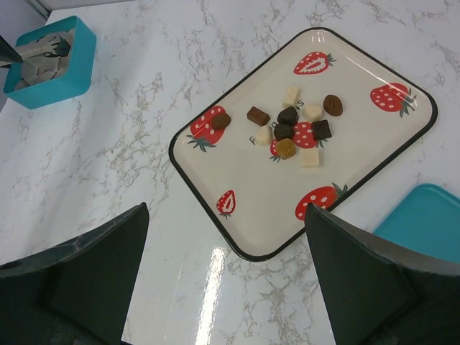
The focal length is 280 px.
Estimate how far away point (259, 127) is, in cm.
46.7
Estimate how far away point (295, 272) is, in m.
0.379
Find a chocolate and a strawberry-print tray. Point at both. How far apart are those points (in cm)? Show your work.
Chocolate: at (287, 133), depth ≈ 43.3 cm
Strawberry-print tray: at (251, 190), depth ≈ 43.3 cm
Offset across the image ≈ 10.4 cm
Depth offset = 43.3 − 43.3 = 0.0 cm
Total distance = √(offset across the image² + depth offset²) = √(10.4² + 0.0²) = 10.4 cm
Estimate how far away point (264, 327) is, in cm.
36.7
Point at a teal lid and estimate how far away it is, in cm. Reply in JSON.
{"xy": [425, 215], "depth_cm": 35.2}
